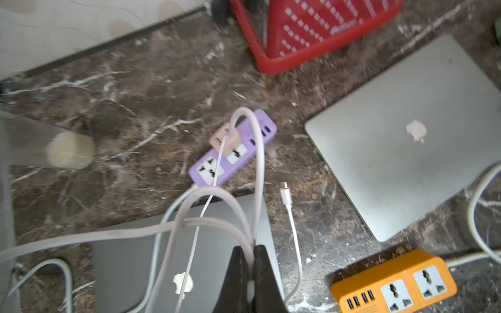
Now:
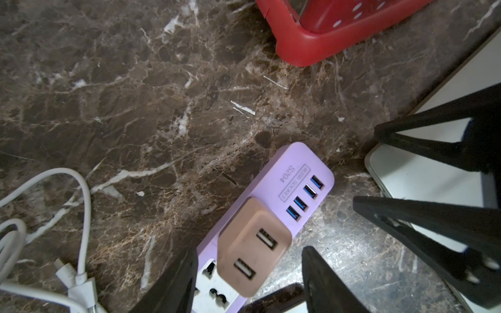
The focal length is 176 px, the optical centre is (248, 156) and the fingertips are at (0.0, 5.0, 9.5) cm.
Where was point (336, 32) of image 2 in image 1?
[285, 57]
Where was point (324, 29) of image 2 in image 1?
[277, 55]
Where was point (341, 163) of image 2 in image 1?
[291, 128]
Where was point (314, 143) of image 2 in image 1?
[275, 115]
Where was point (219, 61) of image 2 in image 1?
[230, 72]
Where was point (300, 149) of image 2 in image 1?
[259, 112]
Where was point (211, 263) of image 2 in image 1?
[211, 158]
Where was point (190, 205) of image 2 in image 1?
[207, 139]
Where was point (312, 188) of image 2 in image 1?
[263, 131]
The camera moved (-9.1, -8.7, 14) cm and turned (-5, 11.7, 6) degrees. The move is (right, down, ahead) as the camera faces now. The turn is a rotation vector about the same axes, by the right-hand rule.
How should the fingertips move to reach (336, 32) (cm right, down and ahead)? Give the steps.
Match in image 1: (285, 57)
Lens distortion: small
With the camera's turn undone = (285, 57) rotated by (5, -11.7, -6) degrees = (238, 36)
Parallax in x = 238 - 336 = -98 px
Pixels from centre = 238 - 248 = -10 px
Depth = (focal length * move right - pixels from centre * move ahead) / parallax = (176 * (-9.1) - (-10) * 14) / (-98) = (-1601.6 - (-140)) / (-98) = -1461.6 / (-98) = 14.9 cm
Right of the camera ≈ 7.5 cm
Down from the camera ≈ -9.9 cm
From the fingertips = (right, down, depth) - fingertips = (7.5, -9.9, 14.9) - (0.0, 5.0, 9.5) = (7.5, -14.9, 5.4) cm
Would closing now pinch that exact spot? no
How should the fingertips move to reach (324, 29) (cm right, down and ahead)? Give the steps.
Match in image 1: (277, 55)
Lens distortion: small
With the camera's turn undone = (277, 55) rotated by (5, -11.7, -6) degrees = (229, 33)
Parallax in x = 229 - 324 = -95 px
Pixels from centre = 229 - 248 = -19 px
Depth = (focal length * move right - pixels from centre * move ahead) / parallax = (176 * (-9.1) - (-19) * 14) / (-95) = (-1601.6 - (-266)) / (-95) = -1335.6 / (-95) = 14.1 cm
Right of the camera ≈ 6.1 cm
Down from the camera ≈ -9.6 cm
From the fingertips = (right, down, depth) - fingertips = (6.1, -9.6, 14.1) - (0.0, 5.0, 9.5) = (6.1, -14.6, 4.6) cm
Would closing now pinch that exact spot? no
